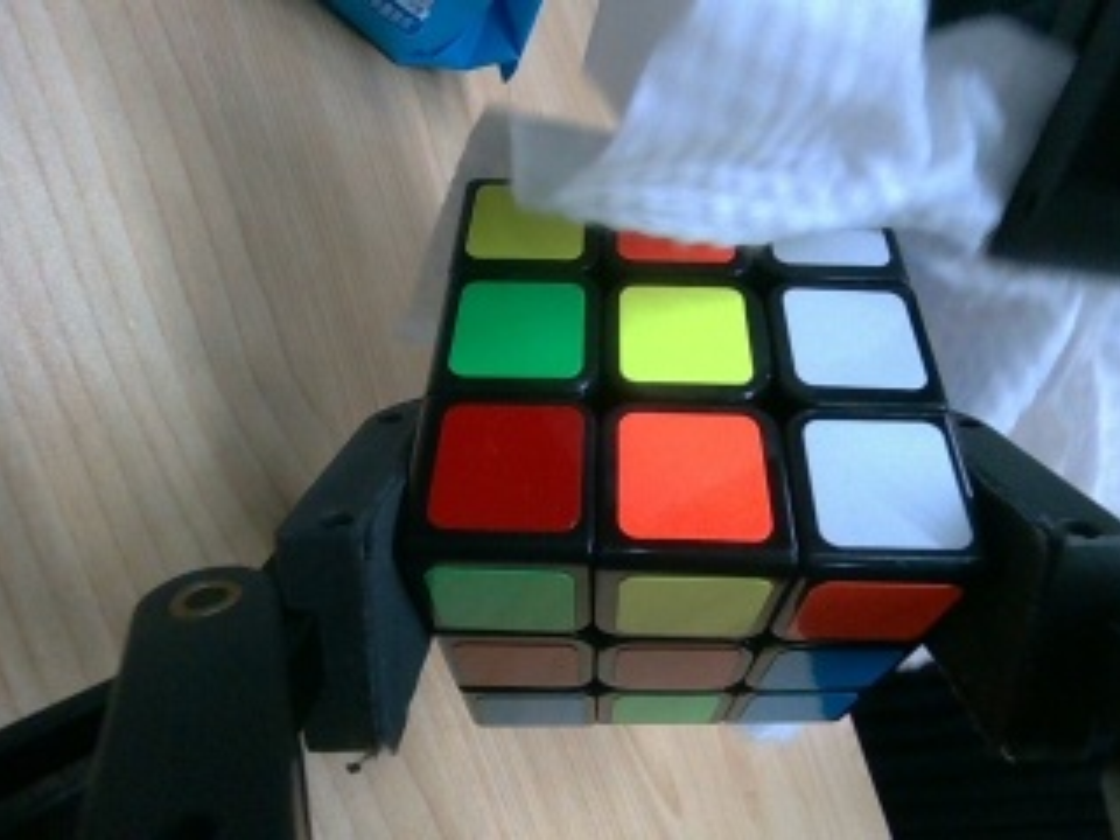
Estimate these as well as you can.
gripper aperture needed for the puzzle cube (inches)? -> 1.9 inches.
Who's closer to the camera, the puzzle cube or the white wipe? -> The puzzle cube.
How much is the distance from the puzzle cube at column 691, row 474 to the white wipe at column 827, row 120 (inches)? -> 1.9 inches.
